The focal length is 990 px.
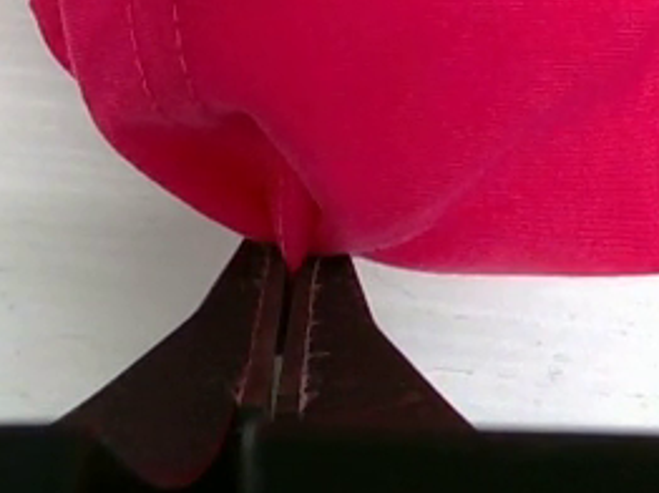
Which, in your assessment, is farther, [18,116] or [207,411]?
[18,116]

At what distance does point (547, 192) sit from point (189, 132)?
5.8 centimetres

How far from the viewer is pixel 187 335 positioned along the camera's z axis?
104mm

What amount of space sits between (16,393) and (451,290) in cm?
9.2

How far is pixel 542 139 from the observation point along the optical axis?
15.1 centimetres

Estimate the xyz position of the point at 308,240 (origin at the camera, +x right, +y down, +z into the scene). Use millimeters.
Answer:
(-3, -1, 144)

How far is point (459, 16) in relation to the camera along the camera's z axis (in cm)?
14.2

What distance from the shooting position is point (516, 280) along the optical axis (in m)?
0.201

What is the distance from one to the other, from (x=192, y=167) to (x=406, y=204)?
37 mm

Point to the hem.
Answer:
(295, 217)

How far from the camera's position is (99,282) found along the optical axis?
7.71 inches

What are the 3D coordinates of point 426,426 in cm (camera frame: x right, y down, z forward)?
(0.8, 1.4, 8.1)

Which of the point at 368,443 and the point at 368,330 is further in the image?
the point at 368,330

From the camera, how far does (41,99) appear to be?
0.588ft

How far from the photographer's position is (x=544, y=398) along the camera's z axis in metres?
0.214

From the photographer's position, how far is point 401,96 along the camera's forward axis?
145mm

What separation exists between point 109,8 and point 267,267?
4.9 cm

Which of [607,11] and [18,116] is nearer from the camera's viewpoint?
[607,11]
